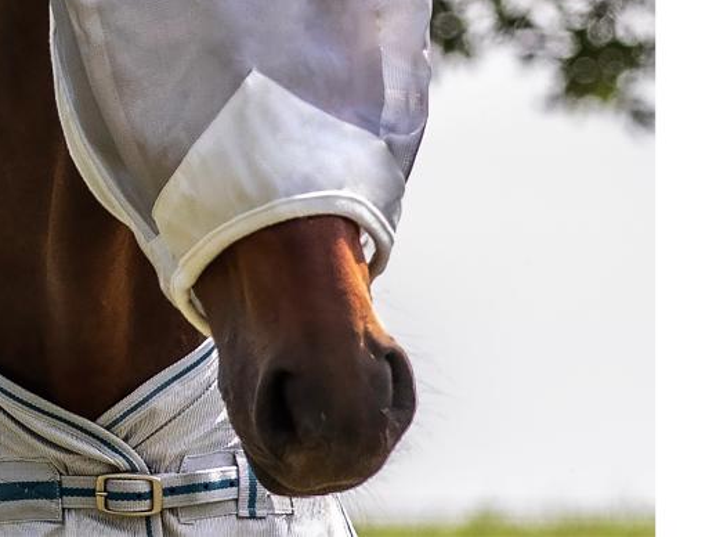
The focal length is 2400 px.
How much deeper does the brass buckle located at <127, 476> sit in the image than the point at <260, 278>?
0.36 m

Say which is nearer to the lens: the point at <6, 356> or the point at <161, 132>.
the point at <161, 132>

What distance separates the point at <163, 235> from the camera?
1.96 m

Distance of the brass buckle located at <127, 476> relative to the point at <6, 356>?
0.17 m

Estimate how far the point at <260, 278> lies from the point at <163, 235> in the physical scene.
0.11 m

